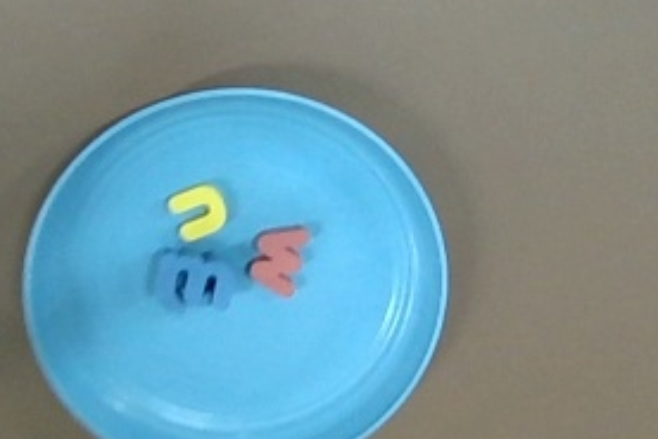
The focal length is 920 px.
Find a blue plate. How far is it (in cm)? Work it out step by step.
Position in the image: (264, 385)
Endpoints: (24, 284), (447, 284)
Size in the image = 447 - 24 = 423 px
Physical size ~ 19.7 cm
Depth = focal length * physical size / size in the image = 920 * 19.7 / 423 = 42.8 cm
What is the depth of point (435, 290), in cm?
44.2
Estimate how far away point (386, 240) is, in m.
0.45
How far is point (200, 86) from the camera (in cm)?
42.9
